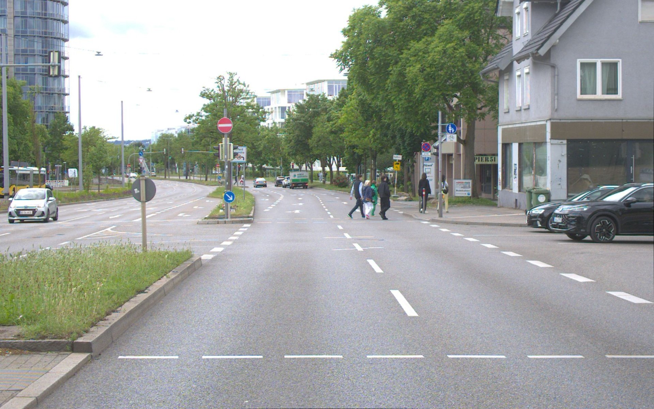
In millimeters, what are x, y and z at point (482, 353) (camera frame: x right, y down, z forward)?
(1409, 1357, 10431)

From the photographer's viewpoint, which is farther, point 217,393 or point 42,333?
point 42,333

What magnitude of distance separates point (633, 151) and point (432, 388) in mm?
36889

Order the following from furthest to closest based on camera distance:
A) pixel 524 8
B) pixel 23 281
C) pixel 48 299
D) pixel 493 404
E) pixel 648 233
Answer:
pixel 524 8
pixel 648 233
pixel 23 281
pixel 48 299
pixel 493 404

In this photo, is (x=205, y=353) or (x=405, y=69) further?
(x=405, y=69)

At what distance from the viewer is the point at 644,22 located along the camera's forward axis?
4357 centimetres

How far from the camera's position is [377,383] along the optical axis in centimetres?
882

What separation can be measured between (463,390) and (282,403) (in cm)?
140

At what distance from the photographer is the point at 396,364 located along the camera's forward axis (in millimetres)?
9751

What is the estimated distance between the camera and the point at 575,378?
30.1ft

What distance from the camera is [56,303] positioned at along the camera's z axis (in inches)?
441

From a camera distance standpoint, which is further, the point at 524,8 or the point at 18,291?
the point at 524,8

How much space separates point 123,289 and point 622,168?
132ft

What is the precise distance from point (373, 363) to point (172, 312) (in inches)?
162

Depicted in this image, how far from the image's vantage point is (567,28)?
4291cm

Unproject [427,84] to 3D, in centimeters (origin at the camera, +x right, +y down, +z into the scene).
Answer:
(518, -582, 5880)

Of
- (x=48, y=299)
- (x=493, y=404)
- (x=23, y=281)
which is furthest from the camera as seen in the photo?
(x=23, y=281)

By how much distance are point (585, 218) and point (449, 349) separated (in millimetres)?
20470

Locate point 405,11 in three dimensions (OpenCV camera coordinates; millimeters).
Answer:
(4186, -9775, 60681)

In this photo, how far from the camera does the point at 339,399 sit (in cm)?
823

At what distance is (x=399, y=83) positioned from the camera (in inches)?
2374

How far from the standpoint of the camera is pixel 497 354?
1043 cm

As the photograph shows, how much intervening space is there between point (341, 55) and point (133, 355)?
54210 mm
